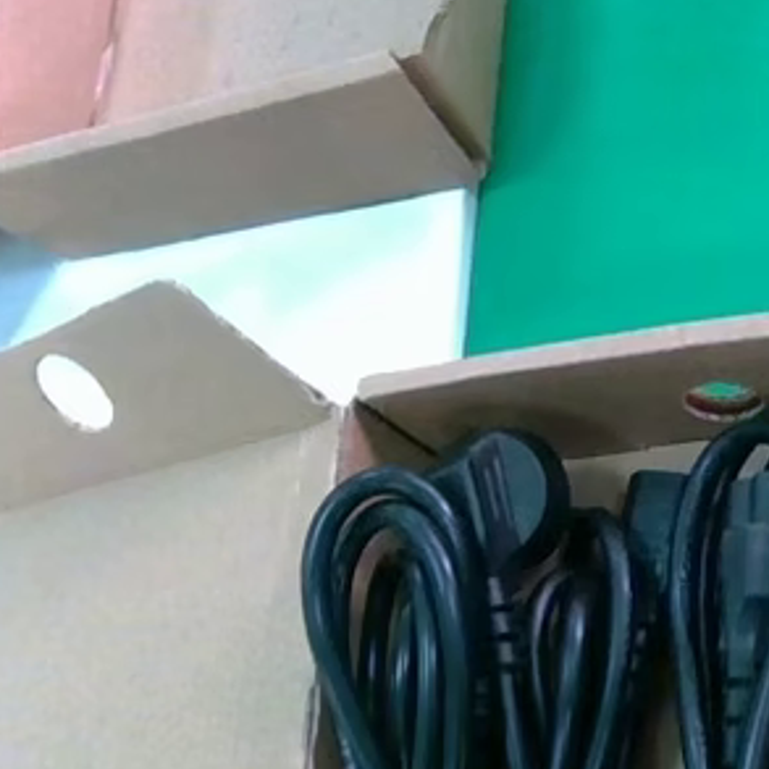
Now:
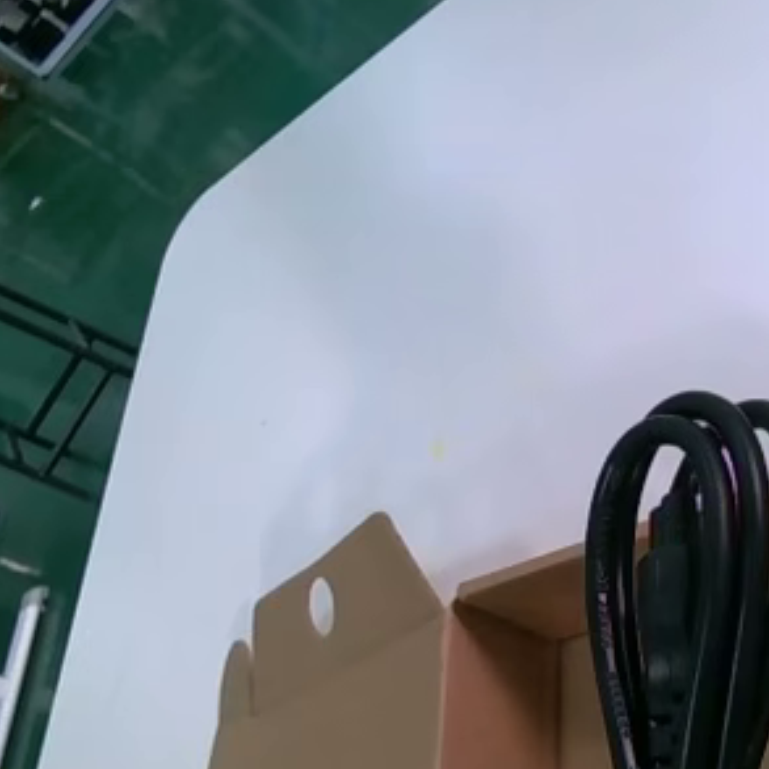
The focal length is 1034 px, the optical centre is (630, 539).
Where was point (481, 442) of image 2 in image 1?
out of view
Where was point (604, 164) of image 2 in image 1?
out of view
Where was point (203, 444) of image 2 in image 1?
out of view
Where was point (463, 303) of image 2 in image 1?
out of view
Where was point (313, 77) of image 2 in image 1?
out of view
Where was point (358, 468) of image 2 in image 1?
out of view
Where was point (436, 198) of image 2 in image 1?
out of view
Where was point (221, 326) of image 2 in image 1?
out of view
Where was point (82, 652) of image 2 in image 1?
out of view
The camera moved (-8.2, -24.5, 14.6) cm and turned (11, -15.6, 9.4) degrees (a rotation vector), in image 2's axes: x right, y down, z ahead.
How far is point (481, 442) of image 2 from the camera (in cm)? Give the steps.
In image 1: out of view, so can't triangulate
Depth ≈ 42.6 cm
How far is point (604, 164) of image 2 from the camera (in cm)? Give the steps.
In image 1: out of view, so can't triangulate
Depth ≈ 44.4 cm
